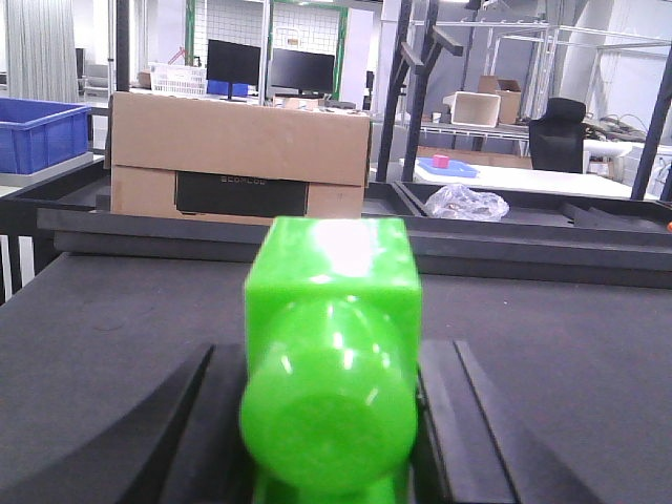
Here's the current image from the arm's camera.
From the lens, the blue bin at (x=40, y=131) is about 1463 millimeters away.
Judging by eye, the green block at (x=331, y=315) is 90 millimeters from the camera.
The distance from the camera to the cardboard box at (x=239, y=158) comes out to 934 millimeters.
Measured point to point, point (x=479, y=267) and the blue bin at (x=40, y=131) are 1232 millimeters apart.
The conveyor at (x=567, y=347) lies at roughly 782 millimeters from the camera.
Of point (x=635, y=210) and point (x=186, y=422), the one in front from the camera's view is point (x=186, y=422).
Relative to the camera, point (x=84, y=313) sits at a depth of 743 millimeters.
